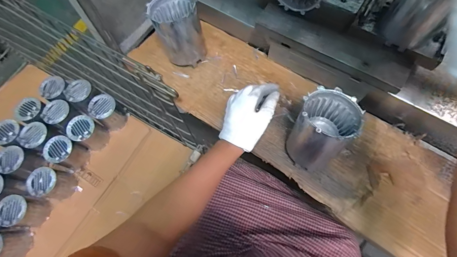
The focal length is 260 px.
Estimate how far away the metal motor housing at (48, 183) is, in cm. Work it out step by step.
Edge pixels: (26, 179), (77, 187)
Actual size: about 16.5 cm
Size in the image = sqrt((77 - 26)^2 + (187 - 179)^2) = 52 px
Distance from the camera = focal length * actual size / size in the image = 260 * 16.5 / 52 = 82.5 cm
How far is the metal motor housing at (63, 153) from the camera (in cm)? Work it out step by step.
Edge pixels: (44, 145), (89, 160)
Actual size: about 15.8 cm
Size in the image = sqrt((89 - 44)^2 + (160 - 145)^2) = 47 px
Distance from the camera = focal length * actual size / size in the image = 260 * 15.8 / 47 = 87.4 cm
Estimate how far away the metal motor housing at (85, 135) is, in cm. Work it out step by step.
Edge pixels: (68, 122), (108, 142)
Actual size: about 15.3 cm
Size in the image = sqrt((108 - 68)^2 + (142 - 122)^2) = 45 px
Distance from the camera = focal length * actual size / size in the image = 260 * 15.3 / 45 = 88.4 cm
